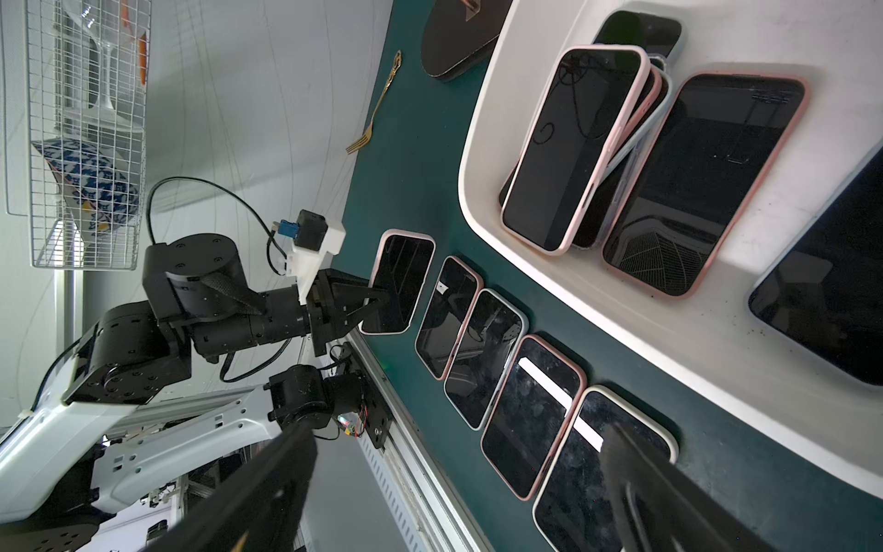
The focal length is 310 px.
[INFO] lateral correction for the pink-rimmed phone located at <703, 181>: Right.
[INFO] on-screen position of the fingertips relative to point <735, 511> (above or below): Above.
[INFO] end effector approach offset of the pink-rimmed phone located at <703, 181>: 6.7 inches.
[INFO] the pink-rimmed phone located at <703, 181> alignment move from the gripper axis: 7.3 inches to the right, 1.6 inches up.
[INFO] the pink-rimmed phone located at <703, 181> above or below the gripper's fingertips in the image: Above.
